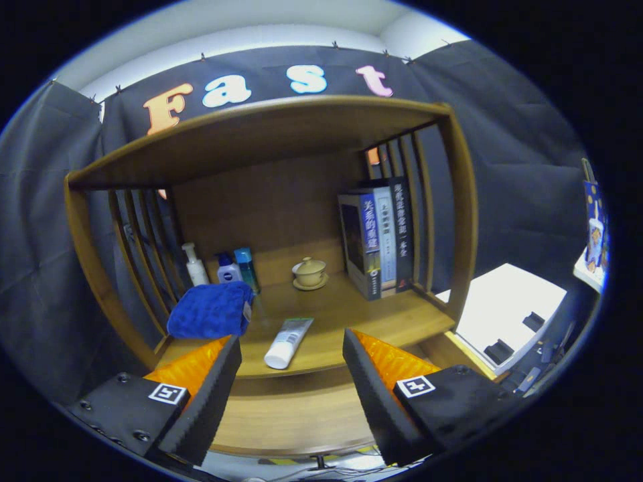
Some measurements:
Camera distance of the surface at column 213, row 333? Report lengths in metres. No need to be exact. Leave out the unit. 0.35
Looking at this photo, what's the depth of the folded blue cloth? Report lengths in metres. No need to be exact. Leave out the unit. 0.39
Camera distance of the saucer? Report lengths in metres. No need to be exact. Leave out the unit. 0.56
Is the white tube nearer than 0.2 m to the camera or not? Nope
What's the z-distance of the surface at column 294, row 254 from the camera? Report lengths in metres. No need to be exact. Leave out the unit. 0.62
